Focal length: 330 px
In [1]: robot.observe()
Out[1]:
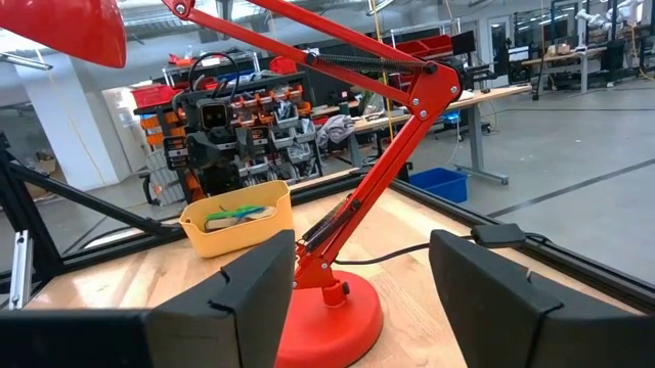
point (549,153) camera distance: 3.21 m
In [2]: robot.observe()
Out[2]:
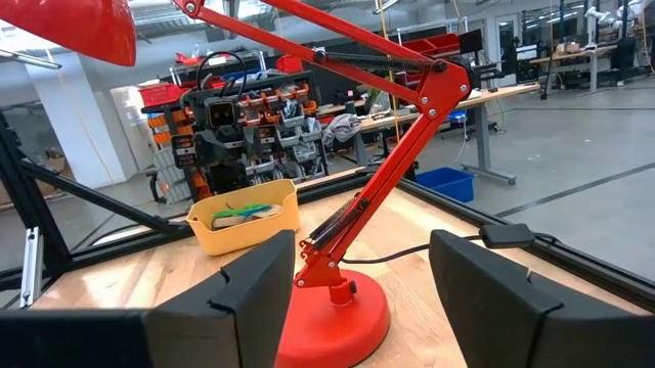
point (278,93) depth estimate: 2.25 m
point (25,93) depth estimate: 4.48 m
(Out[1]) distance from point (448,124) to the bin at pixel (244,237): 4.48 m
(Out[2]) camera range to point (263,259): 0.08 m
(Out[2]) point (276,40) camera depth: 0.28 m
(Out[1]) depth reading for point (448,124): 4.58 m
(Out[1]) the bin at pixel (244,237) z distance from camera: 0.59 m
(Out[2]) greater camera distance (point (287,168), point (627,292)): Point (287,168)
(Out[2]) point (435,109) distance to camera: 0.26 m
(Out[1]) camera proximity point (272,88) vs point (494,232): Point (494,232)
